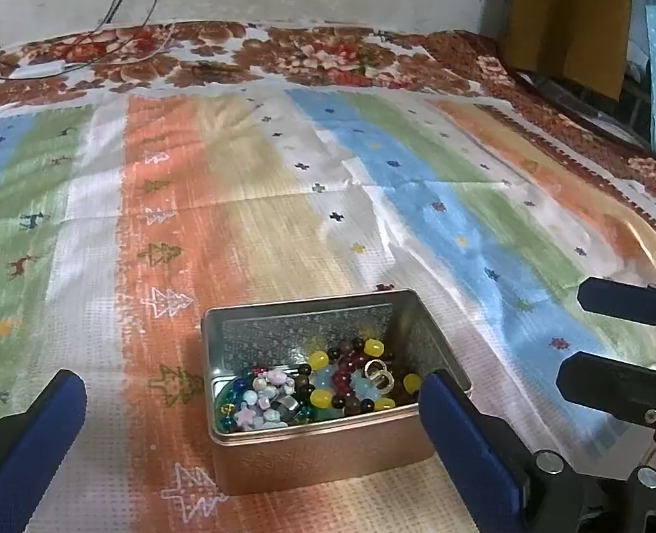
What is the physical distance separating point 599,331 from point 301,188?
1.265 ft

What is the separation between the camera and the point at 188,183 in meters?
0.472

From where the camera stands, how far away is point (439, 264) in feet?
1.394

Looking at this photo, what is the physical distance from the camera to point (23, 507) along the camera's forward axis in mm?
57

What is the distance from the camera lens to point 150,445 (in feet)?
0.724

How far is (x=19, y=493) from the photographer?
0.188 ft

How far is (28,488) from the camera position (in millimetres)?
61

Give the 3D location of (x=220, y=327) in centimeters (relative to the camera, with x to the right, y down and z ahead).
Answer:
(-6.6, 3.8, 24.8)

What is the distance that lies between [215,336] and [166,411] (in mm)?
62

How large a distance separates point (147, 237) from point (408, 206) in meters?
0.305

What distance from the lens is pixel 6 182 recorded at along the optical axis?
41.7 centimetres

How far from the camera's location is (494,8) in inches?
49.42

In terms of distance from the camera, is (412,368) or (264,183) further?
(264,183)

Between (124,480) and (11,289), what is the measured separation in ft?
0.717

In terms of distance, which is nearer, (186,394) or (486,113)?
(186,394)

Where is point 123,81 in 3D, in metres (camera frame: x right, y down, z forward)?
(-0.431, -0.410, 0.756)

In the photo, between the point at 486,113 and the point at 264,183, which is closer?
the point at 264,183

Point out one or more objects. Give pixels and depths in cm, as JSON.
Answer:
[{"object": "striped bed cloth", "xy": [177, 234], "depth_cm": 39.7}, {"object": "floral blanket", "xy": [245, 52], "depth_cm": 91.7}, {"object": "open copper-coloured metal tin", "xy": [315, 456], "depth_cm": 20.0}]
